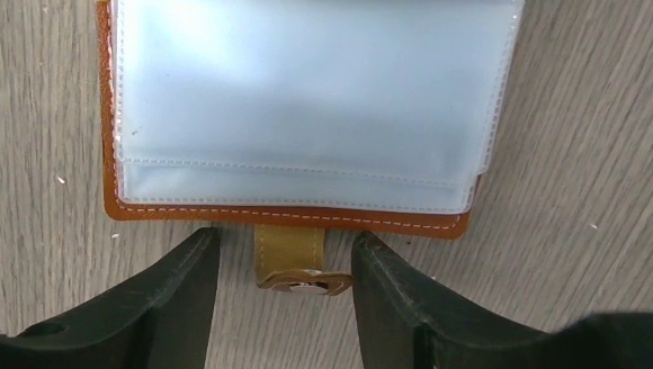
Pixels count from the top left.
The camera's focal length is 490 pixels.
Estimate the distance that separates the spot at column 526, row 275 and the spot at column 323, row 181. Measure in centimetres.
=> 8.0
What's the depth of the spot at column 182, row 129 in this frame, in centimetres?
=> 11.7
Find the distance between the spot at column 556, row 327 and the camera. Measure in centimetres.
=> 17.2
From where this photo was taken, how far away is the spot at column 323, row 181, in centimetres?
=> 12.6
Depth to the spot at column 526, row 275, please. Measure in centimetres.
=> 16.2
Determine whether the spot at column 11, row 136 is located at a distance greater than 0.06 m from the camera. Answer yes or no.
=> Yes.
